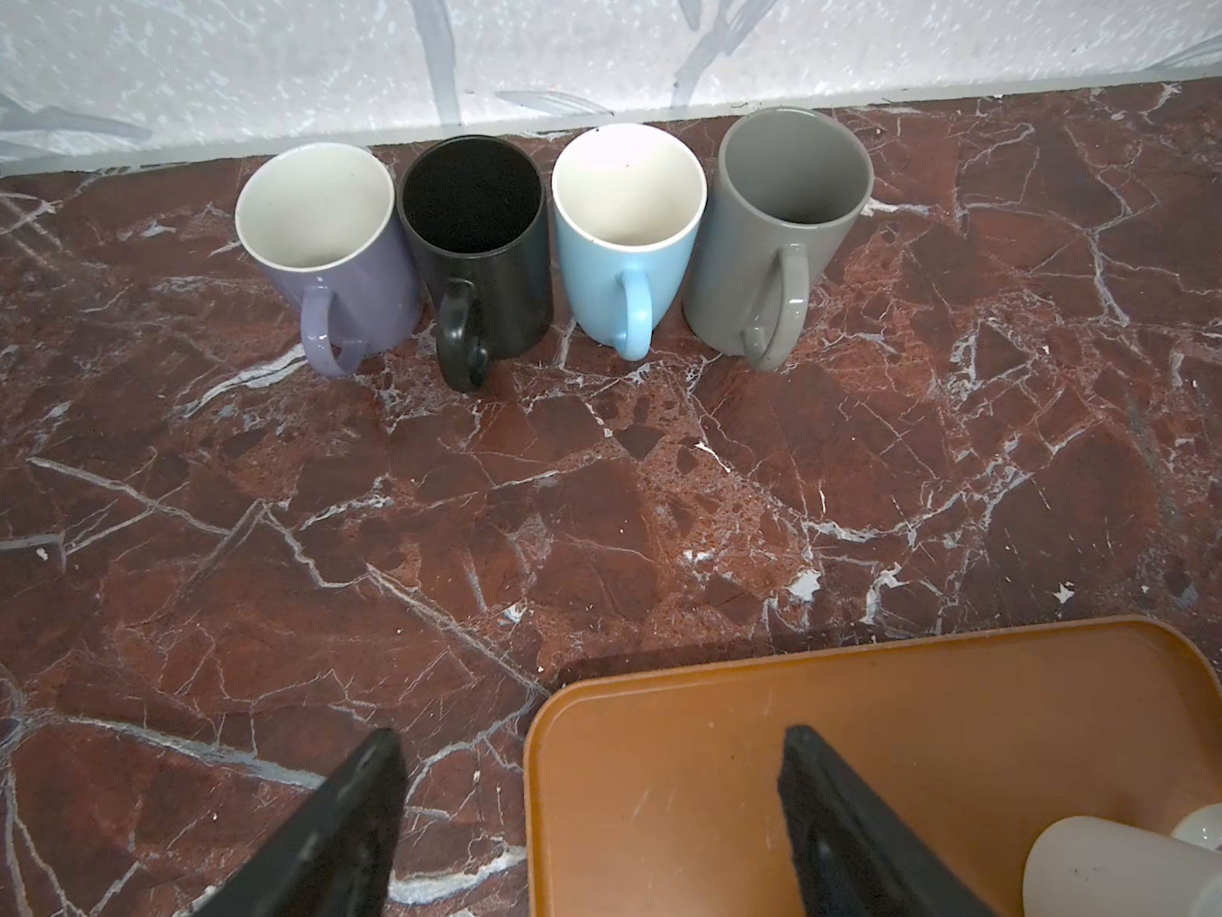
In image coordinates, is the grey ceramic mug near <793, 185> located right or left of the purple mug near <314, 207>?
right
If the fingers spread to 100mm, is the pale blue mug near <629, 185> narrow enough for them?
yes
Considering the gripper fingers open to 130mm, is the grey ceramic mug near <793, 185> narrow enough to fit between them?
yes
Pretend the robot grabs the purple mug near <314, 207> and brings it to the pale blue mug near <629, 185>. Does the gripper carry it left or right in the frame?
right
